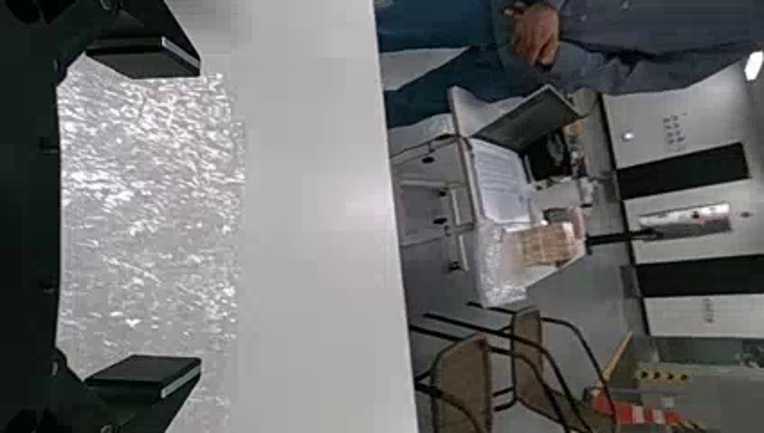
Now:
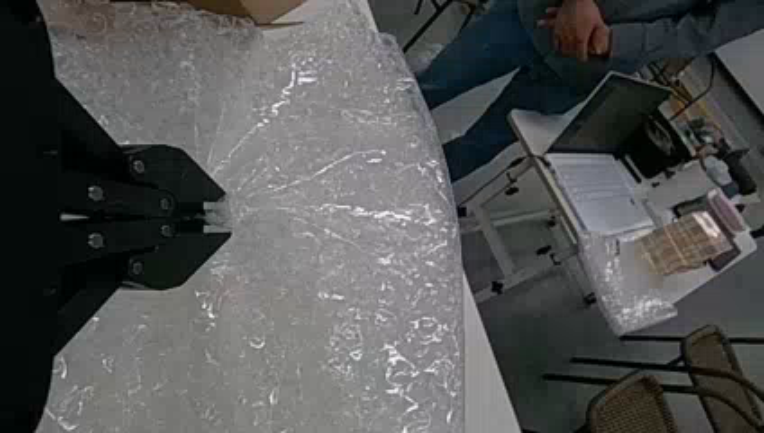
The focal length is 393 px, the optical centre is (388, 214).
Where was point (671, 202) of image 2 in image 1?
[544, 206]
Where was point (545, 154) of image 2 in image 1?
[470, 137]
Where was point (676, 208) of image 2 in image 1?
[547, 212]
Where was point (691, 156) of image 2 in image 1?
[571, 172]
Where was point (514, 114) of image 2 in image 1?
[455, 91]
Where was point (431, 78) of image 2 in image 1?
[388, 21]
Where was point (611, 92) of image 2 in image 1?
[540, 102]
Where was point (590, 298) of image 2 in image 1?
[453, 266]
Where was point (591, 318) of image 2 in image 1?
[451, 284]
